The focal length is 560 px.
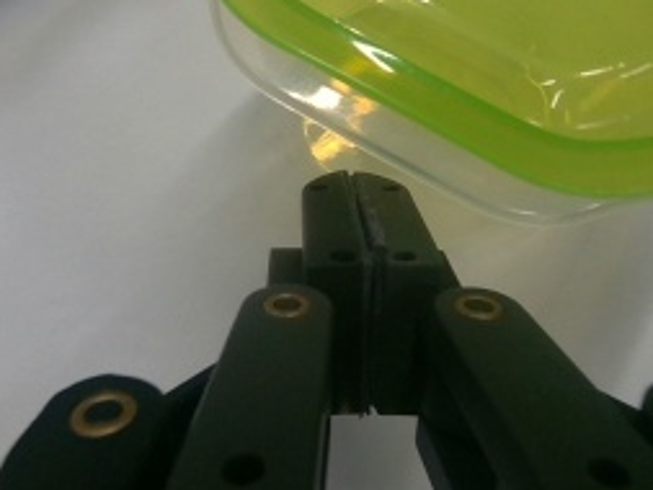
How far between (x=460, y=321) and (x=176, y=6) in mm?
120

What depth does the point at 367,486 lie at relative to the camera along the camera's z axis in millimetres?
111

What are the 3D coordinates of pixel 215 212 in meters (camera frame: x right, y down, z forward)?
(-0.026, -0.007, 0.128)

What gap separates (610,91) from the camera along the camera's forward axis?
159 mm

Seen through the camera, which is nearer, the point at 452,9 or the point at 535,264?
the point at 535,264

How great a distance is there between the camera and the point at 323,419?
62 mm

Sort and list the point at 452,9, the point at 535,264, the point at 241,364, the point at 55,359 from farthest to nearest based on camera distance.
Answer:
the point at 452,9 → the point at 535,264 → the point at 55,359 → the point at 241,364

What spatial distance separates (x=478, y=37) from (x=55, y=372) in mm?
133

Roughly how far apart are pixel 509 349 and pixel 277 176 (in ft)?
0.258

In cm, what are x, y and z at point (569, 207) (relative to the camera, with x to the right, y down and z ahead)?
(6.0, -0.9, 14.0)

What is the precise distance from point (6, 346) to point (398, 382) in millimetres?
80

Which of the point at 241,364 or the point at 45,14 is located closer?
the point at 241,364

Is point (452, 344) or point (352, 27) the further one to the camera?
point (352, 27)

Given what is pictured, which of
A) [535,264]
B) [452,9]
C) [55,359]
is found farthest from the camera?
[452,9]

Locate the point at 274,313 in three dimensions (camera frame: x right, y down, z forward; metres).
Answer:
(-0.007, 0.009, 0.078)

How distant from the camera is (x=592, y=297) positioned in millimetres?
133

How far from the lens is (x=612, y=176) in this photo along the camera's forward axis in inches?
5.58

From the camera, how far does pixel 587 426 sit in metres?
0.057

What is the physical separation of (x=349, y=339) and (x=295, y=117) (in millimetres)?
68

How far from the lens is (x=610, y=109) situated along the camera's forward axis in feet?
0.509

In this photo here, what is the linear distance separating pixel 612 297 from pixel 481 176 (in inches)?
1.68

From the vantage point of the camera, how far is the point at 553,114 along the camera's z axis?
150 mm

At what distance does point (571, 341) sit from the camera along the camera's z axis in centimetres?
12.8
